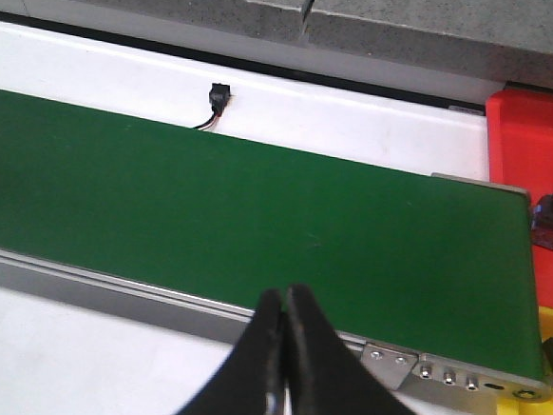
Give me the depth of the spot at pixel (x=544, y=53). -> 42.2 centimeters
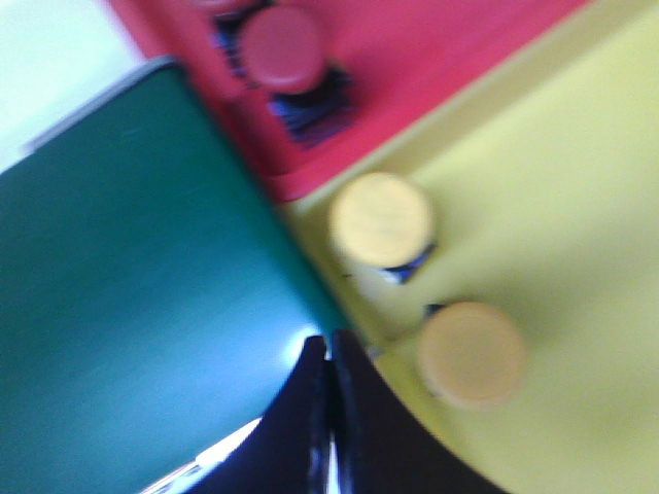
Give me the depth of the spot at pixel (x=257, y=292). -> 19.1 centimeters
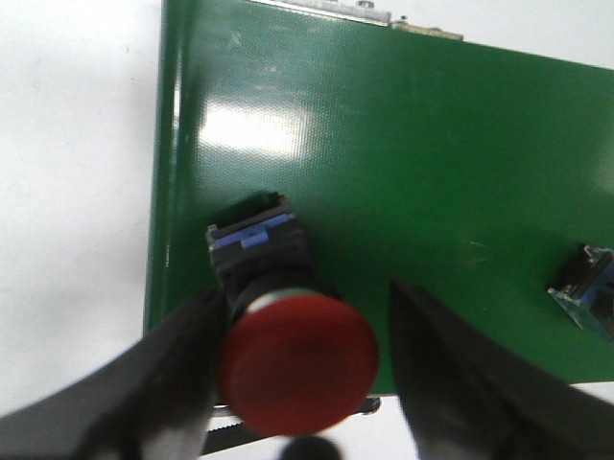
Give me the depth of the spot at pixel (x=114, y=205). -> 22.7 centimeters
